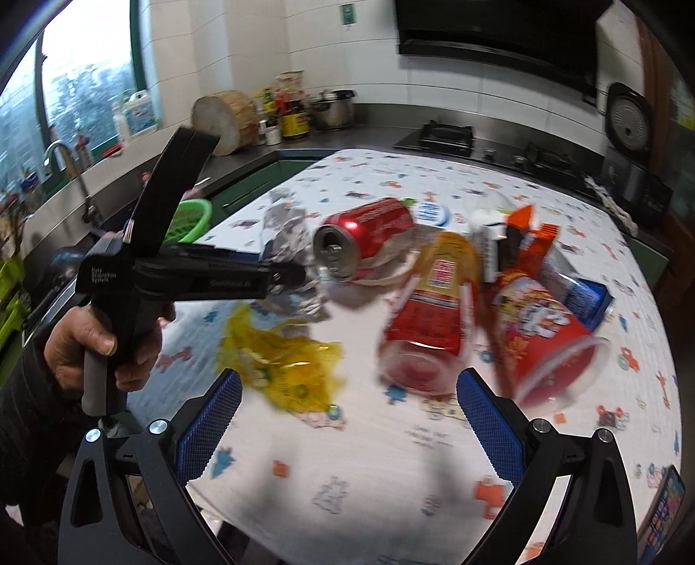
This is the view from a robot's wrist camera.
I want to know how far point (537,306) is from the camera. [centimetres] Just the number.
16
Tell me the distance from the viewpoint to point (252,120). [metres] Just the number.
0.82
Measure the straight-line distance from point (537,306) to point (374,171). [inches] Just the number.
19
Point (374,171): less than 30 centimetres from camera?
No
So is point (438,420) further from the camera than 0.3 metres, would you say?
No
